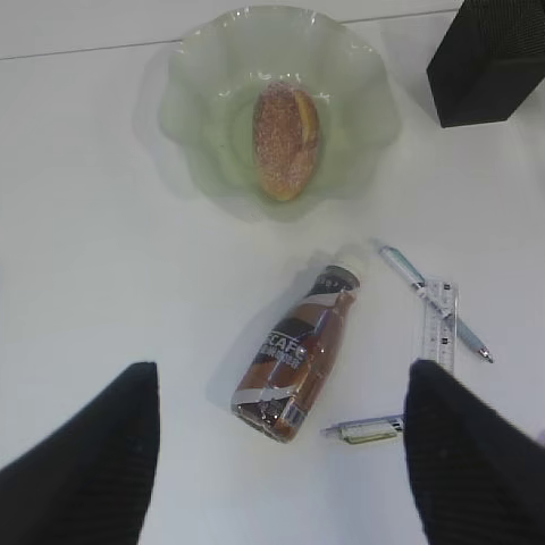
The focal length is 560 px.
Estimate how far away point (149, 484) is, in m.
0.112
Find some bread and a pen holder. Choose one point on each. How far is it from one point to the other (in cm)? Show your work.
Bread: pixel (285, 112), depth ≈ 49.1 cm
Pen holder: pixel (500, 48), depth ≈ 47.9 cm
Difference across the image ≈ 18.9 cm
Depth difference = 49.1 - 47.9 = 1.2 cm
Distance = √(difference across the image² + depth difference²) = √(18.9² + 1.2²) = 18.9 cm
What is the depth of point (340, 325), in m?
0.466
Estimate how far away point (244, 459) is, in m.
0.460
